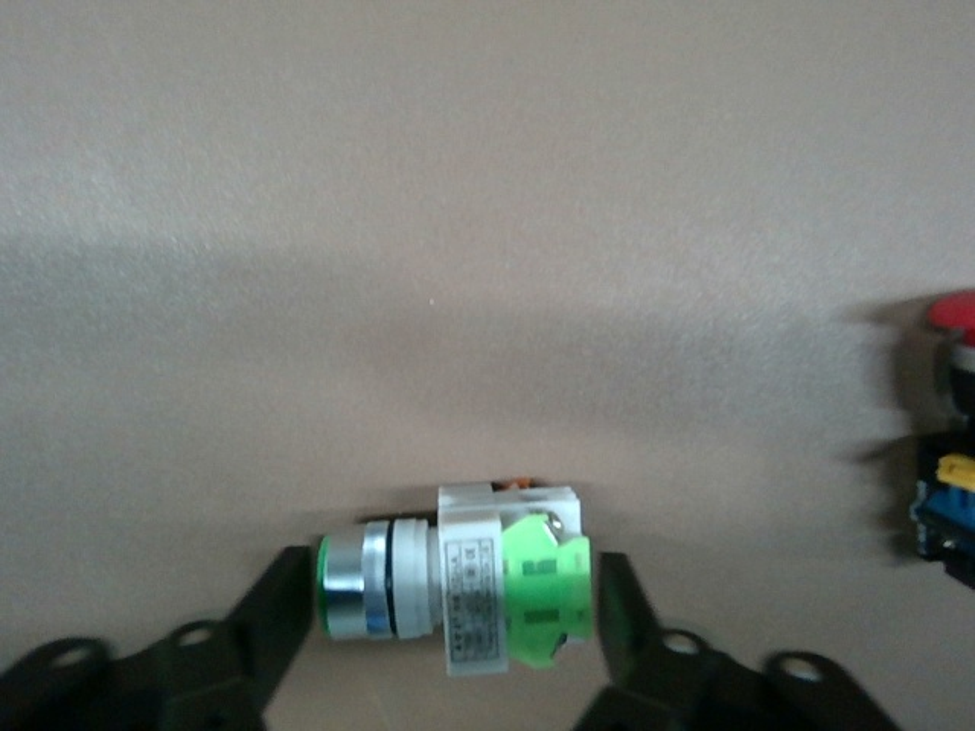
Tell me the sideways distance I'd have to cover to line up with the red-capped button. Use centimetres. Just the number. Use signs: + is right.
13.2
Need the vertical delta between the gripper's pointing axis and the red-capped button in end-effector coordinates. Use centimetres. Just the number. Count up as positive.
7.8
